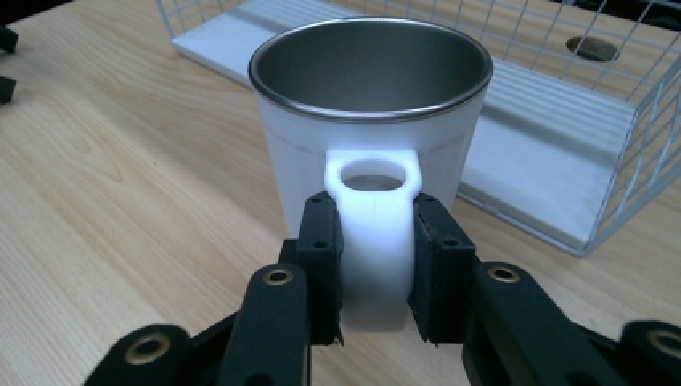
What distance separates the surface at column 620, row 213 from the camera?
Roughly 7.2 in from the viewpoint.
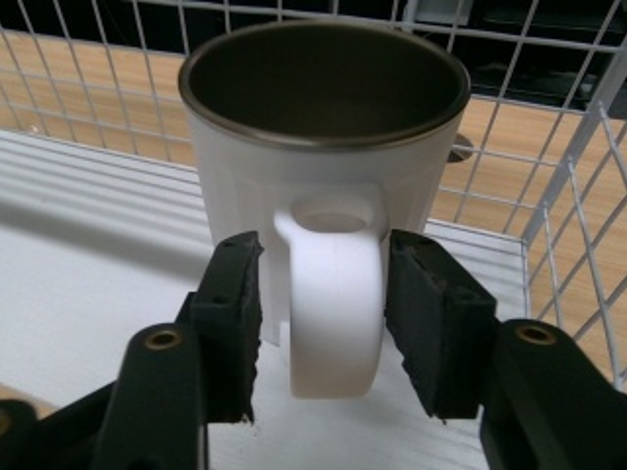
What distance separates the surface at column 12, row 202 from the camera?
Roughly 9.3 in from the viewpoint.
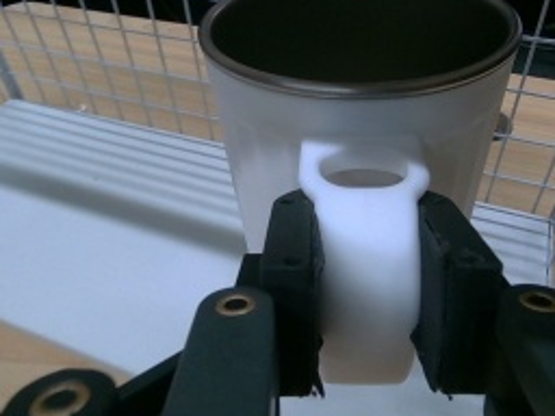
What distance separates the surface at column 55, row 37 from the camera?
Roughly 19.4 in from the viewpoint.
